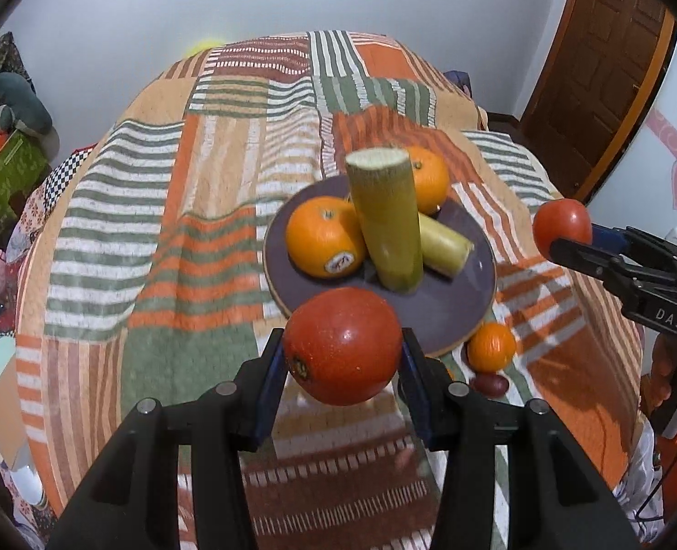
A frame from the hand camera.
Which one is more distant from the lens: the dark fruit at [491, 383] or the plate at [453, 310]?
The plate.
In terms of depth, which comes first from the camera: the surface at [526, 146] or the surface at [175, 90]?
The surface at [175, 90].
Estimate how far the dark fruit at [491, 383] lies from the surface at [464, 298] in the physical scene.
2.8 in.
